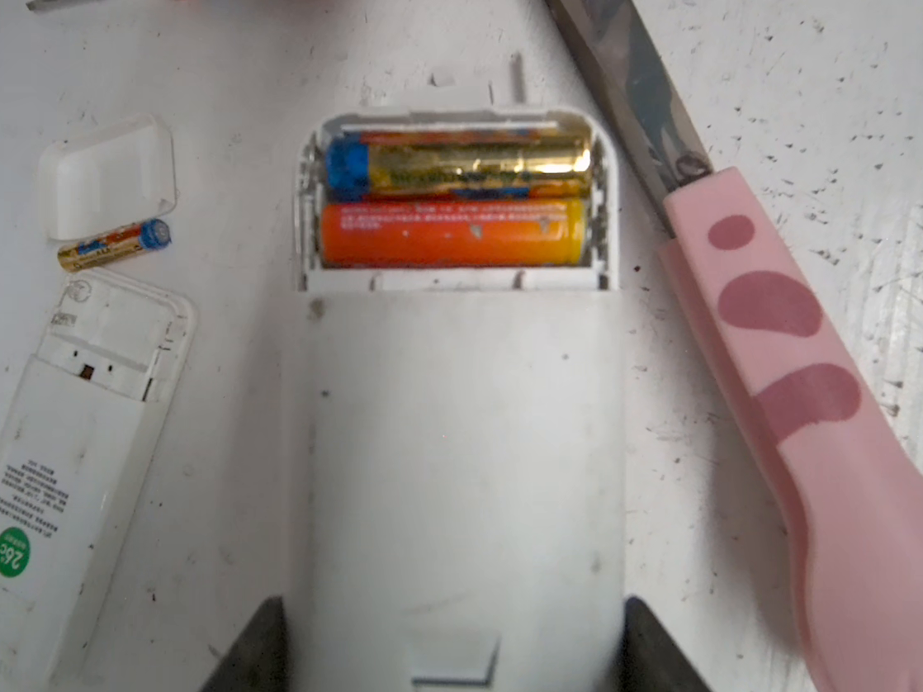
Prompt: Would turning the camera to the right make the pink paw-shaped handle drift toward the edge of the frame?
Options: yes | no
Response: no

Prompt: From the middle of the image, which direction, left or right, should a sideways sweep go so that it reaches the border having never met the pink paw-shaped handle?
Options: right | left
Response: left

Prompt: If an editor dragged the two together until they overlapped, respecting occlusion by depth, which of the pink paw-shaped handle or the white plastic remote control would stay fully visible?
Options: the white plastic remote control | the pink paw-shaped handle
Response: the white plastic remote control

